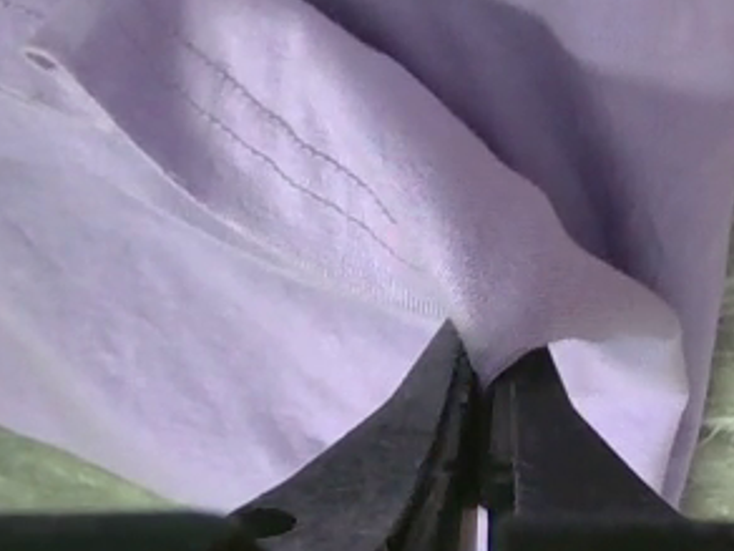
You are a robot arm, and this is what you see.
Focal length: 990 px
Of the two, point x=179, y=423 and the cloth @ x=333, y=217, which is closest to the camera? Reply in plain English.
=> Looking at point x=179, y=423 and the cloth @ x=333, y=217, what sits nearer the lens is the cloth @ x=333, y=217.
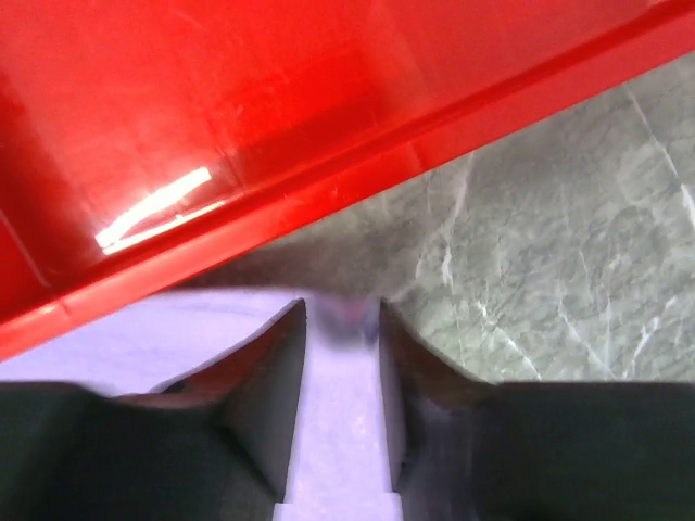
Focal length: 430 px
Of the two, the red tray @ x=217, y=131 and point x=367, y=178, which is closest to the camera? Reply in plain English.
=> Looking at the red tray @ x=217, y=131 and point x=367, y=178, what sits nearer the lens is point x=367, y=178.
